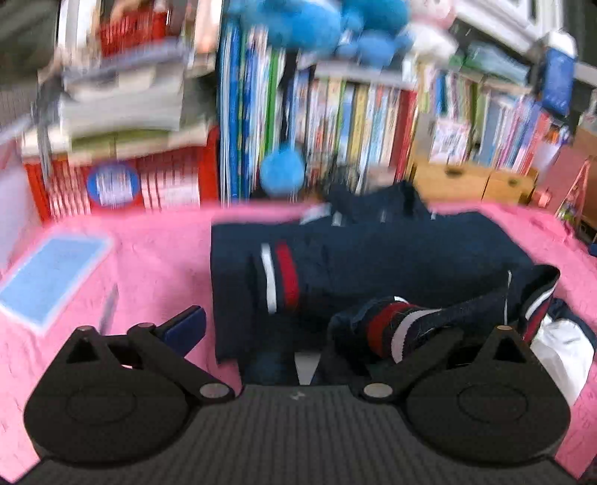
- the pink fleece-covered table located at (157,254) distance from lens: 34.1 cm
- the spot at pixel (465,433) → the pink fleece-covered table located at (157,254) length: 37.7 cm
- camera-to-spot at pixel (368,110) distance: 47.2 cm
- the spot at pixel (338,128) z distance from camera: 48.2 cm
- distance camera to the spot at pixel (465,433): 3.7 cm
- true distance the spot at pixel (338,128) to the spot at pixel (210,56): 26.1 cm
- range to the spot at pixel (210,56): 32.7 cm
